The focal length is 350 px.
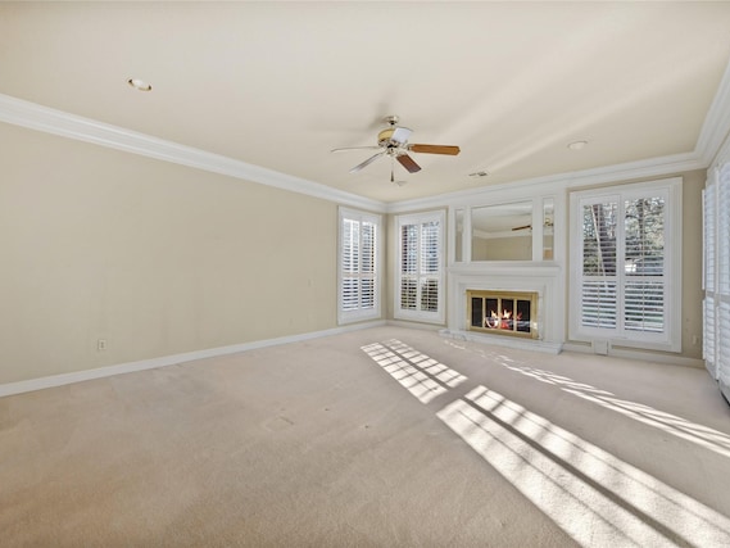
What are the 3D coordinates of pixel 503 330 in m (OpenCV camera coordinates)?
(2.21, 0.91, 5.79)

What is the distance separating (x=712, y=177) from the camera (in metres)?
3.85

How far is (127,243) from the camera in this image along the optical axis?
374cm

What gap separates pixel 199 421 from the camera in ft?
8.42

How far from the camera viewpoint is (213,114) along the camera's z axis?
3227mm

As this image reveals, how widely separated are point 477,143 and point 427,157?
63 cm

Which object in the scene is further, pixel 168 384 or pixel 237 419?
pixel 168 384

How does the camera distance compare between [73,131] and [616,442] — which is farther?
[73,131]

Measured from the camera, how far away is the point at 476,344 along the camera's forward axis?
554 cm

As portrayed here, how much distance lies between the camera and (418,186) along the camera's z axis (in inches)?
232

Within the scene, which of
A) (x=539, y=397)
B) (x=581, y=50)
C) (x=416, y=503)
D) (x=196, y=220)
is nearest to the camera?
(x=416, y=503)

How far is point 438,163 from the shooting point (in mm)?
4633

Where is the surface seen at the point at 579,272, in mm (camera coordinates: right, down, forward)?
(3036, -18, 5177)

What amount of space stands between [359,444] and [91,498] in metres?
1.45

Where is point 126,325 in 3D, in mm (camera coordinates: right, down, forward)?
(-2629, 564, 3732)

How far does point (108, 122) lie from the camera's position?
339 centimetres

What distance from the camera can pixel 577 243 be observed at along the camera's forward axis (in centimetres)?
520

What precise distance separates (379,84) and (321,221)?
3.42 meters

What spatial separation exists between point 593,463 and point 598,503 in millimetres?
413

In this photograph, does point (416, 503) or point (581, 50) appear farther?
point (581, 50)

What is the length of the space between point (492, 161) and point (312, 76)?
9.27ft

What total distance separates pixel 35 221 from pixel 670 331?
7.13 metres

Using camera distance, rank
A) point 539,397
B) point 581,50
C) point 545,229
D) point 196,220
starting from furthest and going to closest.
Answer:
point 545,229
point 196,220
point 539,397
point 581,50
